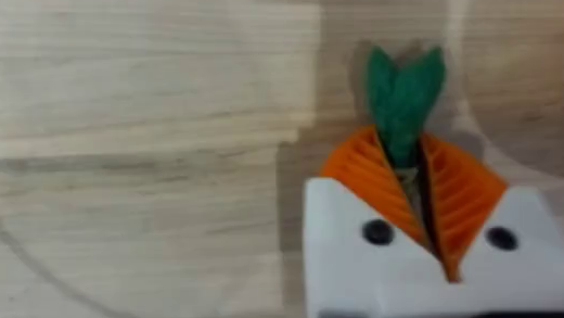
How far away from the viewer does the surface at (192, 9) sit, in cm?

Looks like 17.4 cm.

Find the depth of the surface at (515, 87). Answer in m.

It's roughly 0.187 m from the lens.

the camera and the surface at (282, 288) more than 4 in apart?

Yes.

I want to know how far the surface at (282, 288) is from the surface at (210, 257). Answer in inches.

Approximately 1.7 in.

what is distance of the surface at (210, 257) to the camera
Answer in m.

About 0.216 m.

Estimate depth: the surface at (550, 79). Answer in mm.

The camera is 186 mm from the surface at (550, 79).

